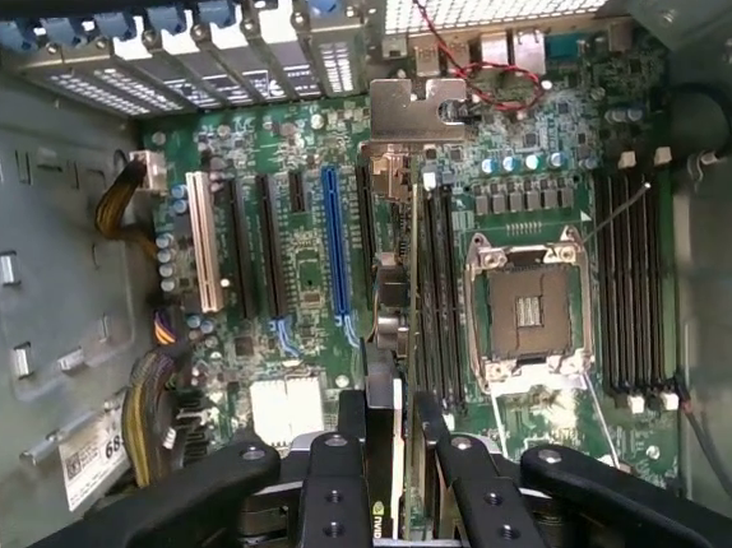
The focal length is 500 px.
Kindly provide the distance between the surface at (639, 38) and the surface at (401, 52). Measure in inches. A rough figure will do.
5
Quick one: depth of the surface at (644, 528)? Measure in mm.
85
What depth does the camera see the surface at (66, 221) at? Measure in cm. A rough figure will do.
24
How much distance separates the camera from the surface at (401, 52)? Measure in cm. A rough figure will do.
28
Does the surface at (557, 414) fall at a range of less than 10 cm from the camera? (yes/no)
no
